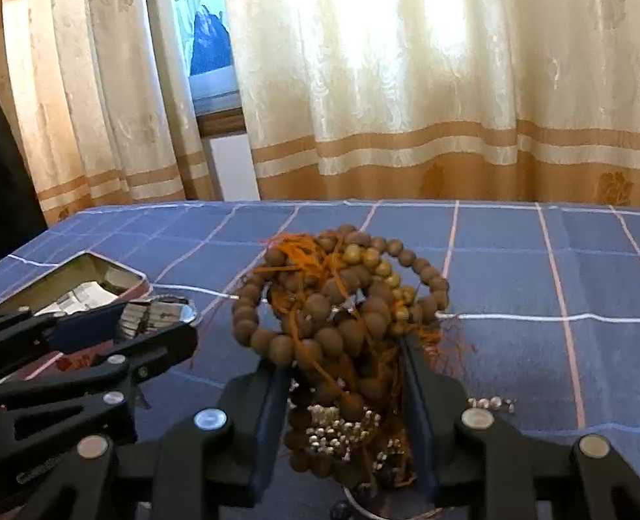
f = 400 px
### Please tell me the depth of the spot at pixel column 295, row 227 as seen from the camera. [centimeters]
43.0 cm

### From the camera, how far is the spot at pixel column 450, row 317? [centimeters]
26.1 cm

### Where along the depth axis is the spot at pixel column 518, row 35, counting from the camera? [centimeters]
56.3 cm

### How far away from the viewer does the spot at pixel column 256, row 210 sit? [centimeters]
48.8 cm

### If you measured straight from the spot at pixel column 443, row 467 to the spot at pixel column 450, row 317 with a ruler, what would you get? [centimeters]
20.5 cm

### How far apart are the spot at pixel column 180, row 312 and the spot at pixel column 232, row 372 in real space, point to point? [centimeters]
7.6 cm

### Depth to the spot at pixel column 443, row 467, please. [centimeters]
6.6 cm

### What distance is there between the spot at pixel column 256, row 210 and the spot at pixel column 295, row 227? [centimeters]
8.3 cm

